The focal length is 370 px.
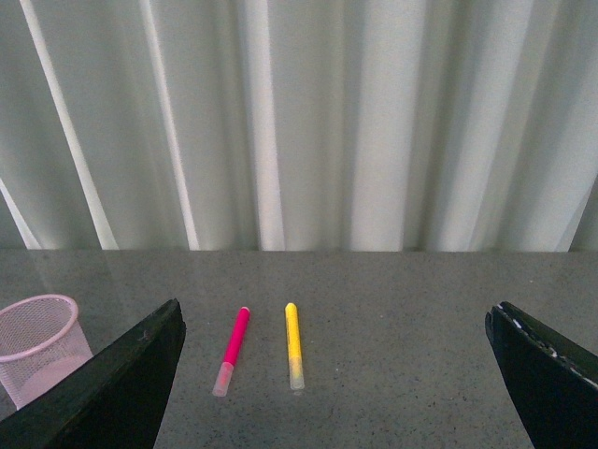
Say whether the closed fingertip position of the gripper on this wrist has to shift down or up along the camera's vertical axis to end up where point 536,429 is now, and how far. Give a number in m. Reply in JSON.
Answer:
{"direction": "down", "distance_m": 0.022}

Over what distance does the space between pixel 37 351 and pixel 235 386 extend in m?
0.197

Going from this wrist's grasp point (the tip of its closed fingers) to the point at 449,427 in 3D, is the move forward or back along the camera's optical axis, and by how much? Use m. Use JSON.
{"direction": "forward", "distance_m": 0.267}

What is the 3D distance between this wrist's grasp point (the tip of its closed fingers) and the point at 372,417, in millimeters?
336

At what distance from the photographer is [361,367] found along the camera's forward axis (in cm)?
43.6

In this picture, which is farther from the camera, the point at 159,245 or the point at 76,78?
the point at 159,245

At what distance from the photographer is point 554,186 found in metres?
0.591

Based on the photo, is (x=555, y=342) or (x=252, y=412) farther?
(x=252, y=412)

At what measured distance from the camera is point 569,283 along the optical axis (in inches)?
22.34

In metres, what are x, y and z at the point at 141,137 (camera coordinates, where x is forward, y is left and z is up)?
(0.621, 0.265, 0.154)

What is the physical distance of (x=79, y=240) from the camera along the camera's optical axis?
2.391 ft

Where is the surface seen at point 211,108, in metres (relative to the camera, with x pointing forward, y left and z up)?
(0.573, 0.135, 0.185)

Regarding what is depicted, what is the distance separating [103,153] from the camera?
0.593 meters

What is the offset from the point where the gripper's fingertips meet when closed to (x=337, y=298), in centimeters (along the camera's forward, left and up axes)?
(44.7, -4.8, -8.0)

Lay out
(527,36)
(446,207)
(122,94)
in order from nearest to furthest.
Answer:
(527,36), (122,94), (446,207)

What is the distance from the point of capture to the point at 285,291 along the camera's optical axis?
567 mm

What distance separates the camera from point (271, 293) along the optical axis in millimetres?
563

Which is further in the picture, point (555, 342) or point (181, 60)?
point (181, 60)

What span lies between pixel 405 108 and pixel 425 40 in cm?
8.8

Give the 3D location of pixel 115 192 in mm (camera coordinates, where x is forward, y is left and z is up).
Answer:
(634, 315, 63)

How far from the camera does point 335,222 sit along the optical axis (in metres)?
0.683

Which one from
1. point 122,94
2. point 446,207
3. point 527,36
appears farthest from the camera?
point 446,207

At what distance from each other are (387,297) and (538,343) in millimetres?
481

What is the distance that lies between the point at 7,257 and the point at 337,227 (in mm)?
602

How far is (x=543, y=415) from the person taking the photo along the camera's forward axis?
8.0cm

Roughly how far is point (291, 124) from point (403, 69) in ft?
0.569

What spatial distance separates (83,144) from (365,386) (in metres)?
0.531
